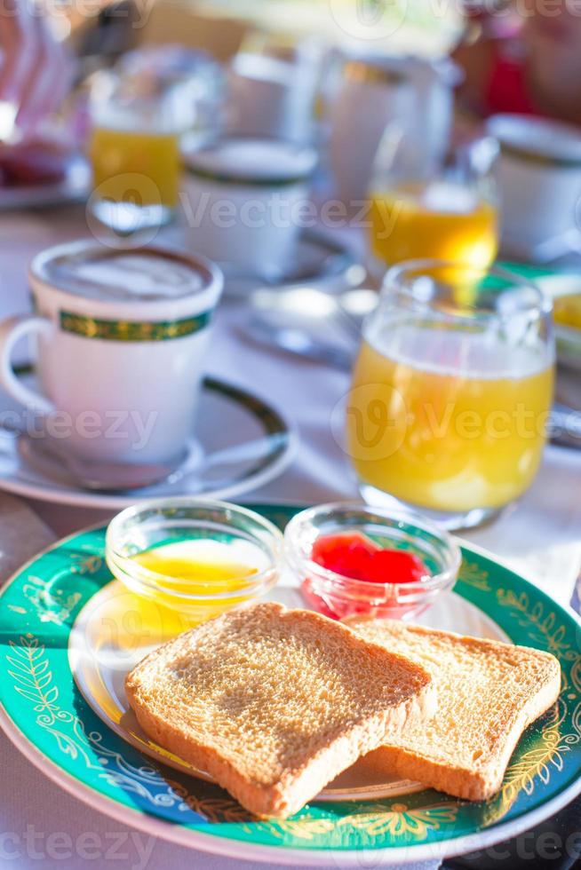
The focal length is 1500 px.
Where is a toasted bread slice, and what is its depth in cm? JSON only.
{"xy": [274, 701], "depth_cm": 50.0}
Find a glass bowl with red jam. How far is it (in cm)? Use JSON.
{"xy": [369, 561], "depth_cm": 58.2}
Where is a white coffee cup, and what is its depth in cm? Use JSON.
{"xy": [246, 201], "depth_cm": 87.9}
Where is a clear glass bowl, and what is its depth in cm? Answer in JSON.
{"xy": [189, 527], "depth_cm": 59.8}
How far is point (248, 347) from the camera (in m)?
0.82
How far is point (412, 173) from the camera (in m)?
0.94
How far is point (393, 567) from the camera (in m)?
0.58
